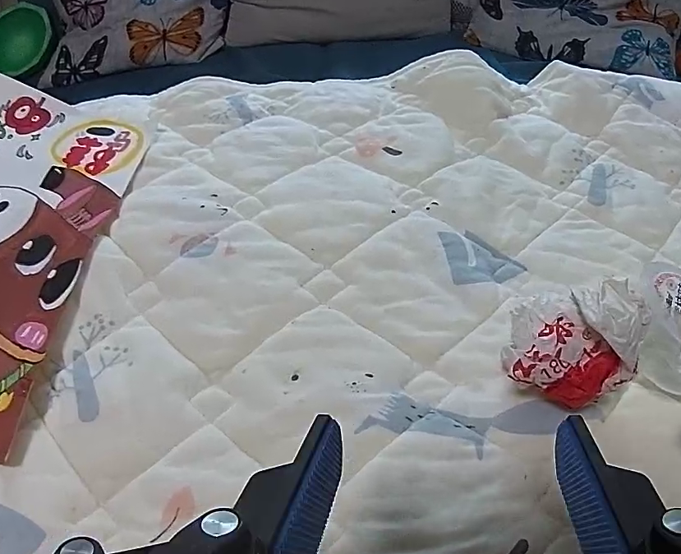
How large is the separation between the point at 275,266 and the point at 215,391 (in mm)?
74

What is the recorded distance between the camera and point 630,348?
0.539ft

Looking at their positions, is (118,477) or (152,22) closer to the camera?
(118,477)

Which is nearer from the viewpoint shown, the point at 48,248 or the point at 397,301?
the point at 397,301

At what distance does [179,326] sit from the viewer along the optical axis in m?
0.243

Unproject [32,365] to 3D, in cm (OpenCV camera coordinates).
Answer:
(-16.7, 4.3, 23.0)

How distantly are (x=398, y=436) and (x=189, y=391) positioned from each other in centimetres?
9.6

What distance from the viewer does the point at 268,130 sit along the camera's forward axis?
34.5 centimetres

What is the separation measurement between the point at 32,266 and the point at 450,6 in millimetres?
1311

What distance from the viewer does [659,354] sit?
18.6 centimetres

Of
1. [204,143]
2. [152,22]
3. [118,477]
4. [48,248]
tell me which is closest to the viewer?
[118,477]

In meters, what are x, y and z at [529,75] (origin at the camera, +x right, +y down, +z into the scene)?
(0.430, -0.489, 1.079)

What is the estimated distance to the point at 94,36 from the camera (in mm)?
1185

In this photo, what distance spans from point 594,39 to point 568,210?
3.660 feet

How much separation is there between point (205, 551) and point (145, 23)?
1412 millimetres

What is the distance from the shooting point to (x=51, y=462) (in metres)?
0.199

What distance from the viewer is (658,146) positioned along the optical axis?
32.1cm

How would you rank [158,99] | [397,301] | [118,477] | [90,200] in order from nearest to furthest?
[118,477]
[397,301]
[90,200]
[158,99]

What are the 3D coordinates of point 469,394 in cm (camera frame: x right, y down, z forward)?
(5.4, 5.0, 20.6)

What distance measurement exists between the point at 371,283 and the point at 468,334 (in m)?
0.054

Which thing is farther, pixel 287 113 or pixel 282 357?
pixel 287 113

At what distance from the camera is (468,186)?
294 millimetres

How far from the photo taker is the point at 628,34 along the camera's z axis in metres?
1.071
